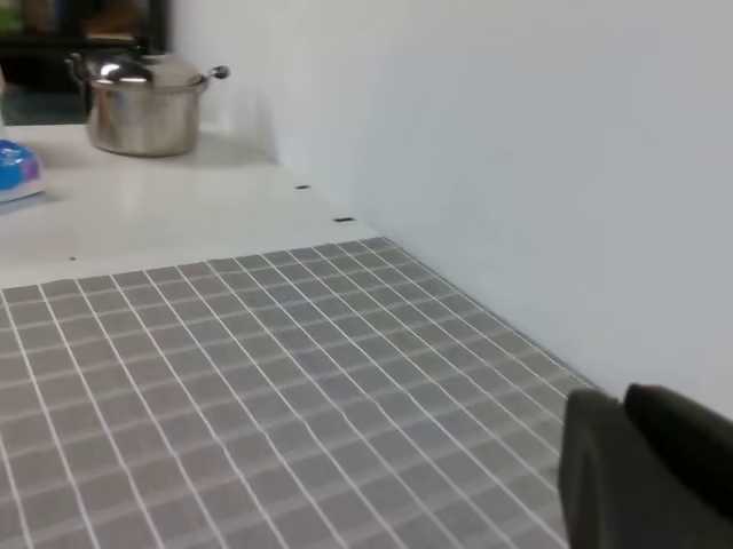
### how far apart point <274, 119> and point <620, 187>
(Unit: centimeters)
75.2 centimeters

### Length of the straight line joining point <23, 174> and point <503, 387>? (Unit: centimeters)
73.2 centimeters

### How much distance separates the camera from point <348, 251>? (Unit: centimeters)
97.9 centimeters

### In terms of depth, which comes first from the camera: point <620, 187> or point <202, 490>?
Point <202, 490>

